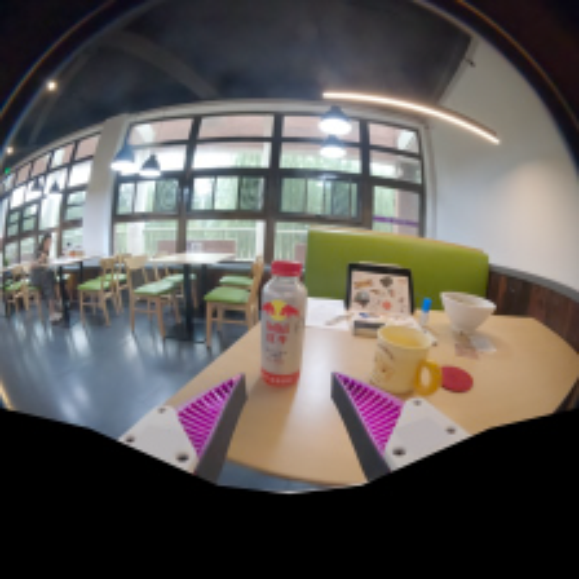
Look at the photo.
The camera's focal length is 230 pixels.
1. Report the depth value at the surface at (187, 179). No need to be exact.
2.8m.
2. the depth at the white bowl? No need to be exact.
0.5m.
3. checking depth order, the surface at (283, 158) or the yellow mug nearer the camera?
The yellow mug.
